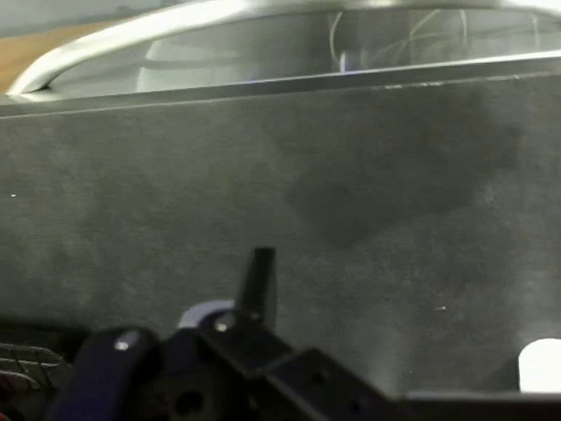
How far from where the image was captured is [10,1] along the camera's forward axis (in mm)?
1545

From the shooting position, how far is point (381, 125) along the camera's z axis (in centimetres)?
35.9

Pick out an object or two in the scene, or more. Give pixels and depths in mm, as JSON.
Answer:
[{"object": "dark countertop", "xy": [151, 197], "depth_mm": 453}, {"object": "white roll", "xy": [556, 371], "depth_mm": 380}]

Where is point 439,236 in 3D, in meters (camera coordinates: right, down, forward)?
(0.118, 0.019, 0.388)

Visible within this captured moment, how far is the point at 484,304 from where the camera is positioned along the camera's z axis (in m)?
0.407

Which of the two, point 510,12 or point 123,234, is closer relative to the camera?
point 510,12

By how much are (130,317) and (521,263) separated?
1.199 feet

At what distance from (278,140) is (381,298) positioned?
156 millimetres

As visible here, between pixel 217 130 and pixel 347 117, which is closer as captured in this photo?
pixel 347 117

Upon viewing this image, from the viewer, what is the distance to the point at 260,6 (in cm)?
42.8

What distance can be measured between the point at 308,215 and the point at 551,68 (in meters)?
0.196

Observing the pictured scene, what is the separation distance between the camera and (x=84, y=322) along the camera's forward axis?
1.845 ft

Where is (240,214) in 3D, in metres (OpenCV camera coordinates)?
(-0.032, 0.003, 0.434)

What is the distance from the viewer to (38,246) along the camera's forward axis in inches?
20.69

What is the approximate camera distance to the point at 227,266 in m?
0.467

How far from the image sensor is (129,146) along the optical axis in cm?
43.3

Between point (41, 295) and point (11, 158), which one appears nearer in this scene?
point (11, 158)

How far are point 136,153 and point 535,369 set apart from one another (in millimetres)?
353
